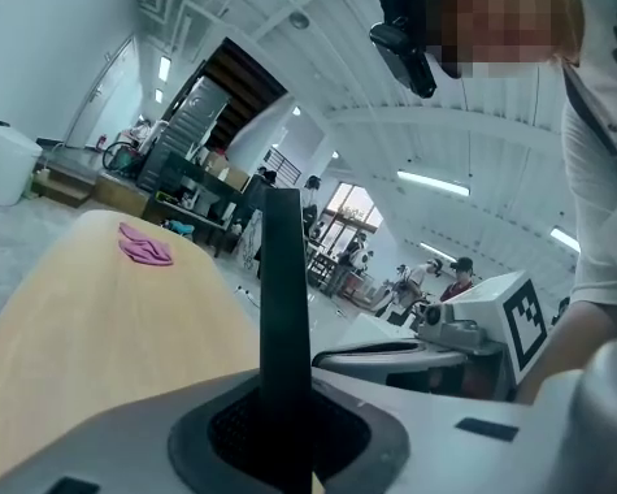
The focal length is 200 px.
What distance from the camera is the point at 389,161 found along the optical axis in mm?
3578

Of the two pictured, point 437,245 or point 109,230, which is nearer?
point 109,230

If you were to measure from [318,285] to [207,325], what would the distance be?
14.114 ft

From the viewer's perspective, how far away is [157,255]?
460mm

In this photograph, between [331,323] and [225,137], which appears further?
[225,137]

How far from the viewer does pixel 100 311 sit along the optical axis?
19.6 centimetres

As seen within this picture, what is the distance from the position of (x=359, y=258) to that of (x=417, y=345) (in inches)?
177.11

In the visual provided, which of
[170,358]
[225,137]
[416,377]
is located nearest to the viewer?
[416,377]

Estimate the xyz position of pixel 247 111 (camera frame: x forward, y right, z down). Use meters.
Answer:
(3.216, -1.026, -2.523)

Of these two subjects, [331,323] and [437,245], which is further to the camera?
[437,245]

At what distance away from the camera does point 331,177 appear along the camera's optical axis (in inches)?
204.73

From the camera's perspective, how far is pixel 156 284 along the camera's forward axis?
1.189 feet

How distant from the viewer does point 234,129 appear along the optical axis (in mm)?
3607

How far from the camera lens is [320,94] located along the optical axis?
2791 millimetres

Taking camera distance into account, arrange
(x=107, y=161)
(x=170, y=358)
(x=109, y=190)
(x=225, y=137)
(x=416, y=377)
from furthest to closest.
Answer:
1. (x=225, y=137)
2. (x=107, y=161)
3. (x=109, y=190)
4. (x=170, y=358)
5. (x=416, y=377)

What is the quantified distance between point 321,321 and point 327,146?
9.722ft

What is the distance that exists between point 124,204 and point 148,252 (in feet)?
7.081

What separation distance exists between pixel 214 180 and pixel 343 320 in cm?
276.6

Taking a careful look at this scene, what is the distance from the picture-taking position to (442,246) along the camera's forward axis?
486.2 cm

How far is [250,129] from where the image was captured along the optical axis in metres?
3.472

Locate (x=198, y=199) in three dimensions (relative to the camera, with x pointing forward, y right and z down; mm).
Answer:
(2542, -1540, -717)

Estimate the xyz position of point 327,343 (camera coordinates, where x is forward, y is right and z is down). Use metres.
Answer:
(1.898, 0.222, 0.991)

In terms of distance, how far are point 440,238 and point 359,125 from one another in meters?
3.636
